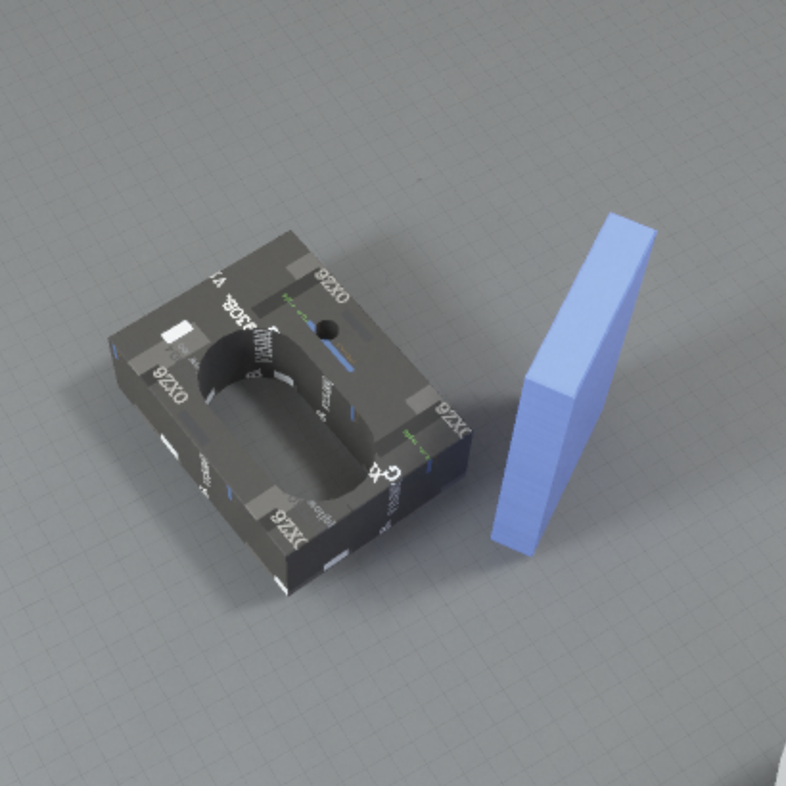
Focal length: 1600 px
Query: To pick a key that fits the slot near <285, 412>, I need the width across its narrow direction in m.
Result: 0.045
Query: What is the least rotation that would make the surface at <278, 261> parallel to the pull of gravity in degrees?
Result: 90
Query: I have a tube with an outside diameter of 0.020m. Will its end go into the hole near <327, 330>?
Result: No
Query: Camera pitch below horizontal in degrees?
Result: 59
